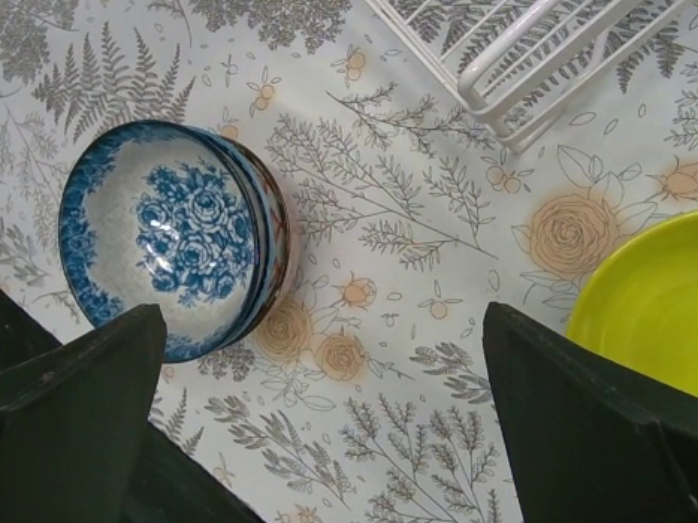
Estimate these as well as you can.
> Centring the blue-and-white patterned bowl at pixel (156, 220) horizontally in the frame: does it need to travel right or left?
Right.
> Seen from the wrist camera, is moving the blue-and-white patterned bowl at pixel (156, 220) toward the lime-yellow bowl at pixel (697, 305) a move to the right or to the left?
Right.
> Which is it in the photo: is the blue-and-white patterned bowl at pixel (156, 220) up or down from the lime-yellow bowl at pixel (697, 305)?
Up.
